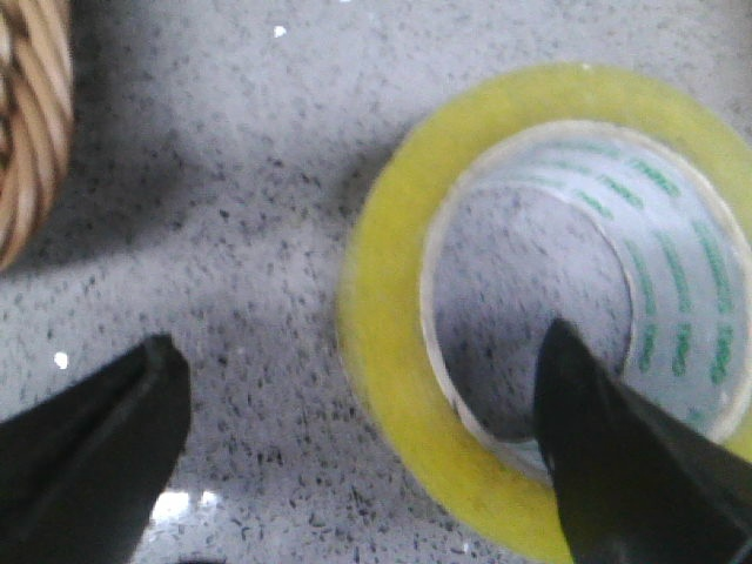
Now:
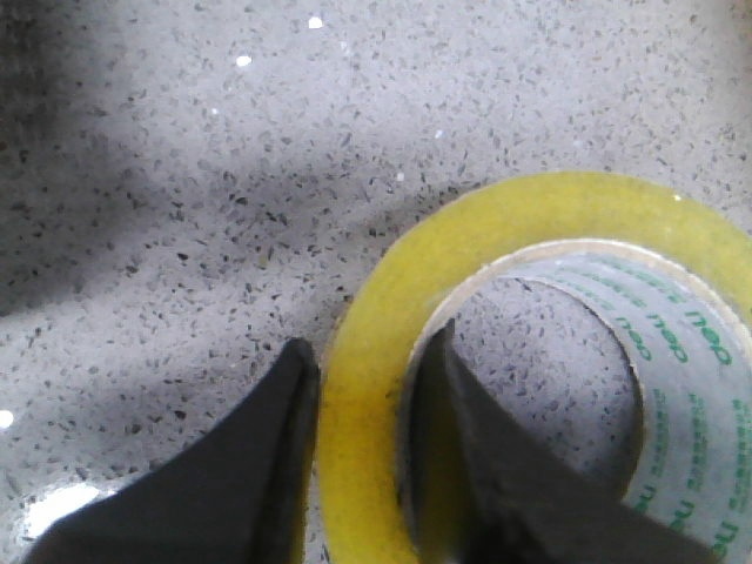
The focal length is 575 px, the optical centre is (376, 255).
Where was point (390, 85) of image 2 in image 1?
[416, 55]
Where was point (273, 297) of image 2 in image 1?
[306, 254]
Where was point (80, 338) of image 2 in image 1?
[131, 287]
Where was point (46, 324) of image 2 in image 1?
[99, 274]
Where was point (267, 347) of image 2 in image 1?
[301, 301]
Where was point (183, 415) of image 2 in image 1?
[226, 362]
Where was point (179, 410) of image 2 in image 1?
[221, 358]
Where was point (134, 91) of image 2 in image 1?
[177, 57]
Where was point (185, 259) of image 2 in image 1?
[226, 216]
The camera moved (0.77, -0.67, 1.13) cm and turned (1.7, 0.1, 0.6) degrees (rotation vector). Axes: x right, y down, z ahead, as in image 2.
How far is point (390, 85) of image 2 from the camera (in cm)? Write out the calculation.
Match in image 1: (416, 55)
Lens distortion: small
Without the rotation = (416, 55) rotated by (-1.7, -0.1, -0.6) degrees = (413, 74)
Parallax in x = 413 - 390 = 23 px
Pixels from centre = 413 - 376 = 37 px
Depth = (focal length · move right - pixels from centre · move ahead) / parallax = (575 · 0.77 - 37 · 1.13) / 23 = (442.75 - 41.81) / 23 = 400.94 / 23 = 17.4 cm
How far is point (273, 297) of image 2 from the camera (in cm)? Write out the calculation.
Match in image 1: (306, 254)
Lens distortion: small
Without the rotation = (306, 254) rotated by (-1.7, -0.1, -0.6) degrees = (305, 272)
Parallax in x = 305 - 273 = 32 px
Pixels from centre = 305 - 376 = -71 px
Depth = (focal length · move right - pixels from centre · move ahead) / parallax = (575 · 0.77 - (-71) · 1.13) / 32 = (442.75 - (-80.23)) / 32 = 522.98 / 32 = 16.3 cm
